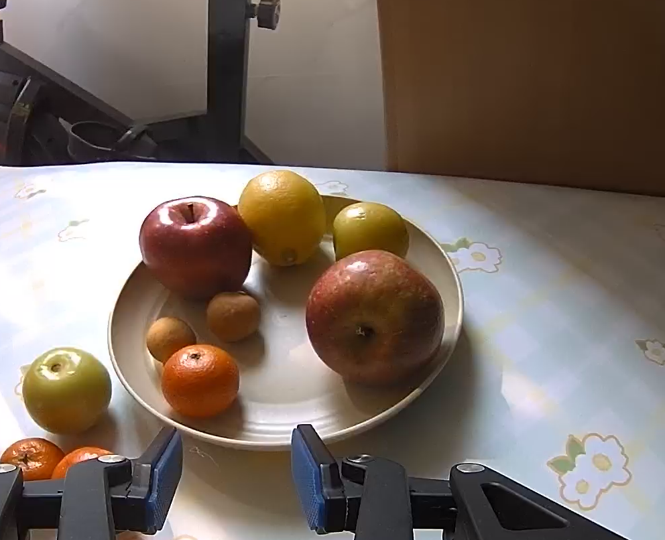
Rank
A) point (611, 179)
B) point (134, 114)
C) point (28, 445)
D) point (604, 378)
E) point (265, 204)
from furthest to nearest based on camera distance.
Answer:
point (134, 114)
point (611, 179)
point (265, 204)
point (604, 378)
point (28, 445)

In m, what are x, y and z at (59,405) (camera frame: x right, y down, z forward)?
(-0.131, 0.065, 0.211)

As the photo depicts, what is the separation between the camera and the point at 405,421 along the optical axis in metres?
0.23

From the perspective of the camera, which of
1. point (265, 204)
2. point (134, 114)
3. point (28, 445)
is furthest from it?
point (134, 114)

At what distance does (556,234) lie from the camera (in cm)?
34.9

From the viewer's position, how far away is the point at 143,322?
28.0cm

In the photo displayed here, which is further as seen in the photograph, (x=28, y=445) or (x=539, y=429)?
(x=539, y=429)

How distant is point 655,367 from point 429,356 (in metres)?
0.15

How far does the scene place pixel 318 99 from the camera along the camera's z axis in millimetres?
1057

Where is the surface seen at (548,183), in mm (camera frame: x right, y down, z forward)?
(204, -83, 434)

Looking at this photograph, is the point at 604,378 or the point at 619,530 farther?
the point at 604,378

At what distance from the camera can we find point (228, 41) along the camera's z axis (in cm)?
70.7

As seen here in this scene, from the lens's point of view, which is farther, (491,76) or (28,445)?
(491,76)

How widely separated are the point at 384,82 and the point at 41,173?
387mm

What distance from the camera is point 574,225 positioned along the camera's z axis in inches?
14.10

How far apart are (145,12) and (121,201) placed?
773mm

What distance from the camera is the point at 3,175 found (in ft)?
1.68

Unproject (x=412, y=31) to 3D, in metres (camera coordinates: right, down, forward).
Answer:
(0.072, -0.195, 0.377)

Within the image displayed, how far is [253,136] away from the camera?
3.727 ft

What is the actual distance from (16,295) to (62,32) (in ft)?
3.23

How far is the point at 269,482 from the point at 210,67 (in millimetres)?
695

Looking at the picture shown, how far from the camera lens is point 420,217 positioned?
0.37m
